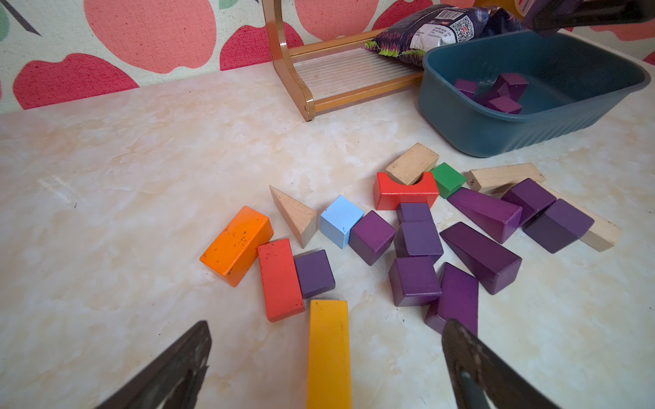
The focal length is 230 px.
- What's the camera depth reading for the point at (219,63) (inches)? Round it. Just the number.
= 18
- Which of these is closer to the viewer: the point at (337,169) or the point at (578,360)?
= point at (578,360)
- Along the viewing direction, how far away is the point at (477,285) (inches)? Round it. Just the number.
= 8
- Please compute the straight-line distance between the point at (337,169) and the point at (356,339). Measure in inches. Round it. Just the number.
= 7
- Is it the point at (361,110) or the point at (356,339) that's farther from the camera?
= point at (361,110)
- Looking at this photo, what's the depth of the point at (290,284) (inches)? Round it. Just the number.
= 7
